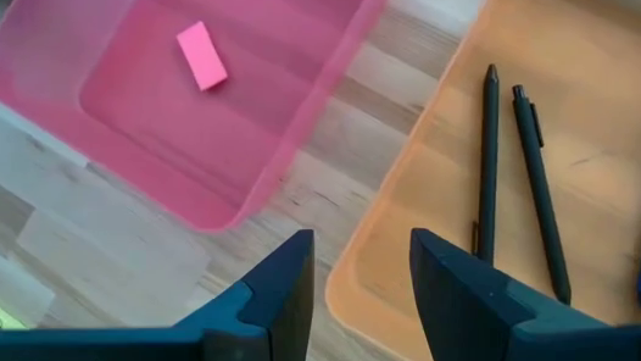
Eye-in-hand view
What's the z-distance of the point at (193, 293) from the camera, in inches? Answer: The point at (193, 293) sits 11.0 inches from the camera.
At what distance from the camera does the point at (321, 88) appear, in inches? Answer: The range from the camera to the point at (321, 88) is 10.6 inches.
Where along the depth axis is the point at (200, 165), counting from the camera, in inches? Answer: The camera sees the point at (200, 165) at a depth of 11.3 inches.
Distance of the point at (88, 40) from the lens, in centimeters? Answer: Looking through the camera, the point at (88, 40) is about 29.4 centimeters away.
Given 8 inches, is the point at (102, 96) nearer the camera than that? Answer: no
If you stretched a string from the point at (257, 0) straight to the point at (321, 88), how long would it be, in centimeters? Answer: The vector from the point at (257, 0) to the point at (321, 88) has a length of 8.8 centimeters.
